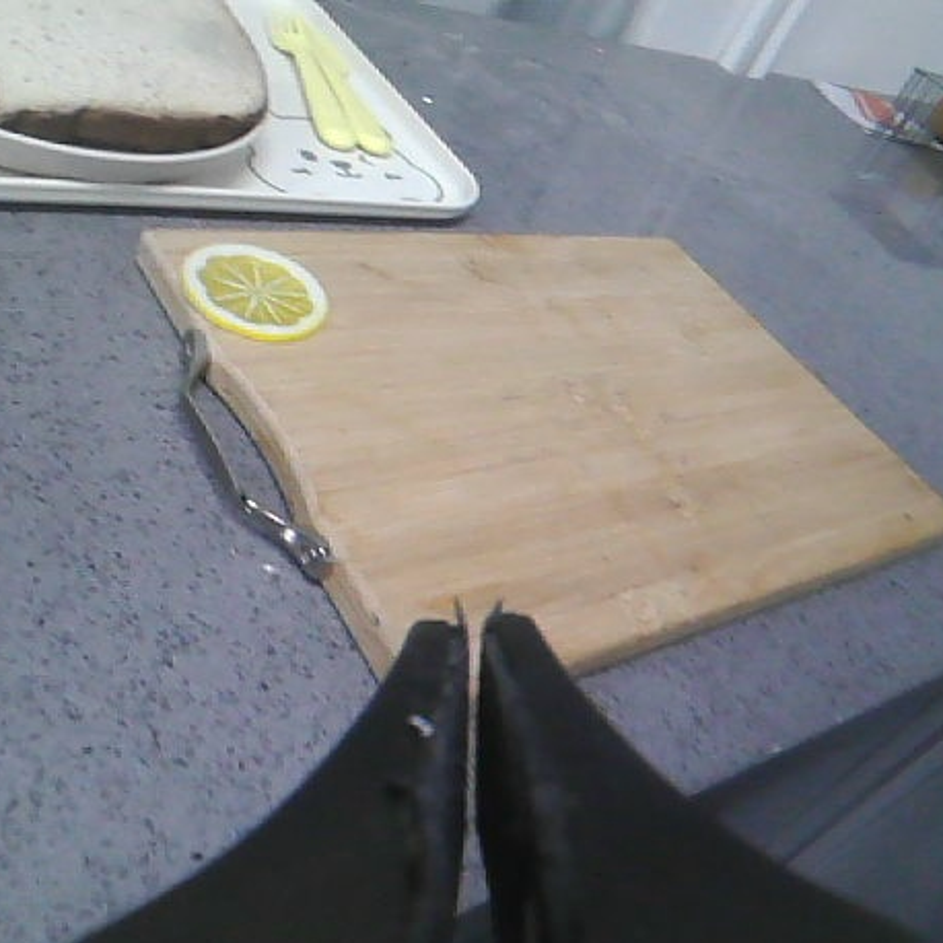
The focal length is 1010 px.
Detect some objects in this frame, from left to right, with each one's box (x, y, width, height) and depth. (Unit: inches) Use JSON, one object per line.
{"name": "lemon slice", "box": [181, 243, 146, 99], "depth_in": 15.7}
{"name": "yellow plastic fork", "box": [268, 12, 88, 138], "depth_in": 25.1}
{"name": "yellow plastic knife", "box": [301, 19, 92, 137], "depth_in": 22.8}

